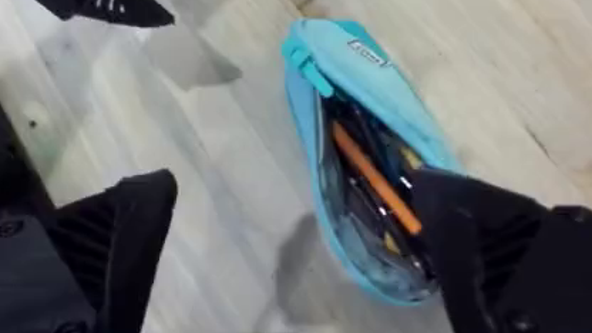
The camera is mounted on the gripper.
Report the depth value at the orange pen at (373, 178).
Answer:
Roughly 38.3 centimetres from the viewpoint.
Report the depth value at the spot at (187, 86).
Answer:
Roughly 47.2 centimetres from the viewpoint.
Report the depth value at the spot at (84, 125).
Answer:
Roughly 48.7 centimetres from the viewpoint.
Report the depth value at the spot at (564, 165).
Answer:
Roughly 40.4 centimetres from the viewpoint.
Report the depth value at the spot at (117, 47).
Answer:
Roughly 49.0 centimetres from the viewpoint.
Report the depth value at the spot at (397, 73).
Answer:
Roughly 39.8 centimetres from the viewpoint.
